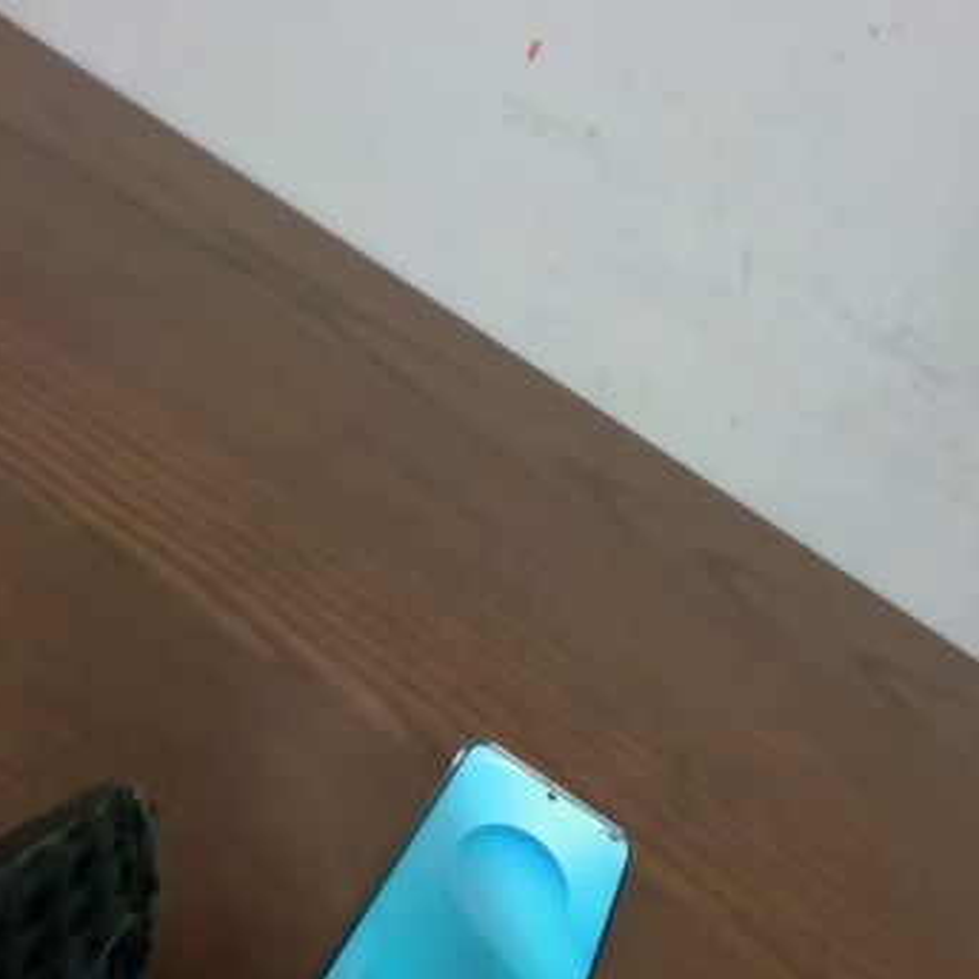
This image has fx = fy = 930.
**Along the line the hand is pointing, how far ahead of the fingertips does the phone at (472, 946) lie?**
around 11.4 cm

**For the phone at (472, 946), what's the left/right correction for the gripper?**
3.0 cm to the left

